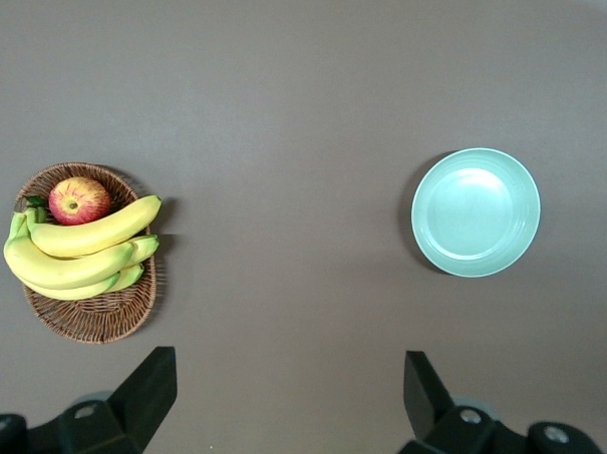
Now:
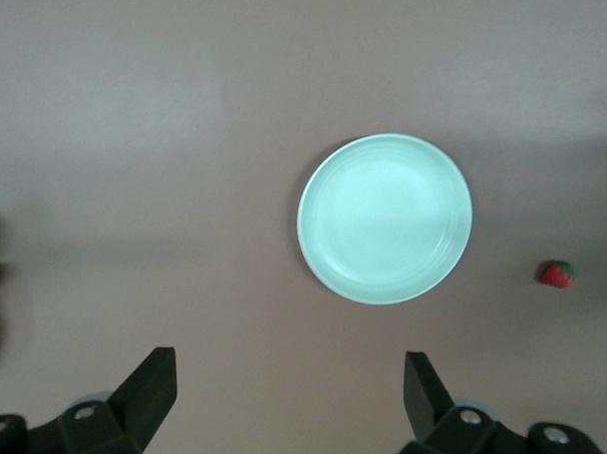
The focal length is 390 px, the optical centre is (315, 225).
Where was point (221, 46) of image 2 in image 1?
[362, 82]
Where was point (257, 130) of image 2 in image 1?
[382, 142]
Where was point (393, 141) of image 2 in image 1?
[483, 154]
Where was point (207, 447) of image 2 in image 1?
[314, 400]
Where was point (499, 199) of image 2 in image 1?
[557, 202]
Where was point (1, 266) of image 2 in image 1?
[175, 237]
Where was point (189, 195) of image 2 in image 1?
[326, 189]
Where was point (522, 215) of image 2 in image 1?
[575, 215]
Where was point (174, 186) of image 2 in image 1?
[316, 181]
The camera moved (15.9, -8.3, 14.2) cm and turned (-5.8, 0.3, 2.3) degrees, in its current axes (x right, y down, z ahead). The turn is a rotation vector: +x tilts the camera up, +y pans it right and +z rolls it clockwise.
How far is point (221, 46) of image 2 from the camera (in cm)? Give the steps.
In image 1: (362, 82)
Lens distortion: small
Corrected for the turn = (362, 82) rotated by (5.8, -0.3, -2.3) degrees = (355, 34)
Parallax in x = 355 - 221 = 134 px
Pixels from centre = 355 - 315 = 40 px
Depth = (focal length * move right - pixels from centre * move ahead) / parallax = (390 * 15.9 - 40 * 14.2) / 134 = (6201 - 568) / 134 = 5633 / 134 = 42.0 cm
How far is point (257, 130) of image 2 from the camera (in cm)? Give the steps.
In image 1: (382, 142)
Lens distortion: small
Corrected for the turn = (382, 142) rotated by (5.8, -0.3, -2.3) degrees = (377, 97)
Parallax in x = 377 - 257 = 120 px
Pixels from centre = 377 - 315 = 62 px
Depth = (focal length * move right - pixels from centre * move ahead) / parallax = (390 * 15.9 - 62 * 14.2) / 120 = (6201 - 880.4) / 120 = 5320.6 / 120 = 44.3 cm
